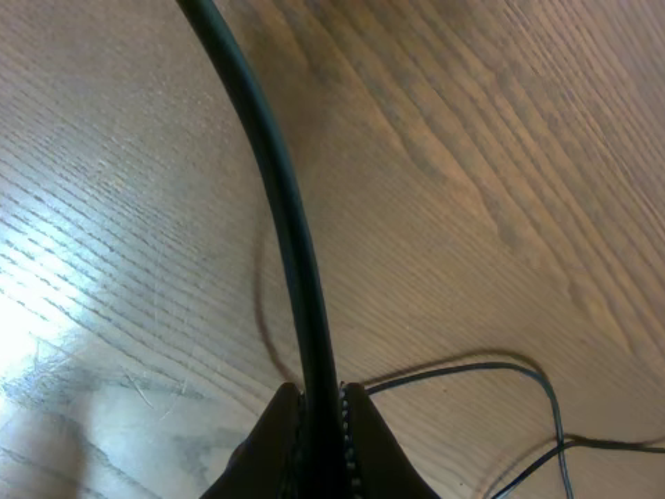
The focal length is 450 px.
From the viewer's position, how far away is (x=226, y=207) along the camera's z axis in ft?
0.778

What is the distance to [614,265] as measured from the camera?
13.33 inches

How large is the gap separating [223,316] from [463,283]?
0.156m

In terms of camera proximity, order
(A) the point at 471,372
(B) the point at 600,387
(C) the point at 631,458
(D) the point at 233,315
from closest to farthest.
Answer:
(D) the point at 233,315 < (A) the point at 471,372 < (B) the point at 600,387 < (C) the point at 631,458

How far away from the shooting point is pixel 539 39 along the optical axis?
0.883 ft

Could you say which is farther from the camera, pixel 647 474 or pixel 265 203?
pixel 647 474

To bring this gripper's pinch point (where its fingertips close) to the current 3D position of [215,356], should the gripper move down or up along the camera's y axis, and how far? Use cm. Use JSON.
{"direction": "down", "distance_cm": 2.8}

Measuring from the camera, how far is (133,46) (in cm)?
20.4

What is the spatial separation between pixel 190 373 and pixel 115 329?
0.159 ft

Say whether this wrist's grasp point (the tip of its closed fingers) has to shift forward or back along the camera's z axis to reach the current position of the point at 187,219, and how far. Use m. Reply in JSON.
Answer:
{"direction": "forward", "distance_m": 0.137}

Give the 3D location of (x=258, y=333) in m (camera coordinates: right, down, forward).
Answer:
(-0.043, 0.049, 0.262)

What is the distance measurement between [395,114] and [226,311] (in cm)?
14.6

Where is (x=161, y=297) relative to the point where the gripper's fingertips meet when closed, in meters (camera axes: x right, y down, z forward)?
(-0.089, -0.008, 0.144)

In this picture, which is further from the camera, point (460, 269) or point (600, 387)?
point (600, 387)

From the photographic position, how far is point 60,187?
0.210 meters

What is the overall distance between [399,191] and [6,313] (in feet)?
0.711

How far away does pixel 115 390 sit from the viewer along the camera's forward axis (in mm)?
244

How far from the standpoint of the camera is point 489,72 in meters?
0.265

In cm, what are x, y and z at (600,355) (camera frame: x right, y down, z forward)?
(21.4, 8.5, 36.1)

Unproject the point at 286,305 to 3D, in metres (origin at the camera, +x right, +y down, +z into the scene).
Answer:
(-0.027, 0.033, 0.262)

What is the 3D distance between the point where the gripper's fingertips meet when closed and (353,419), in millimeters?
21

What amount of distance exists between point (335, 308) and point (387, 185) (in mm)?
80

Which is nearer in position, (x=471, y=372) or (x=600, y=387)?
(x=471, y=372)

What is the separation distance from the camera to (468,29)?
0.254 metres

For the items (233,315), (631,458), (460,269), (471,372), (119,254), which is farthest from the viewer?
(631,458)

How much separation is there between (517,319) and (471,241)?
7.5cm

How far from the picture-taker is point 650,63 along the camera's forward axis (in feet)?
0.984
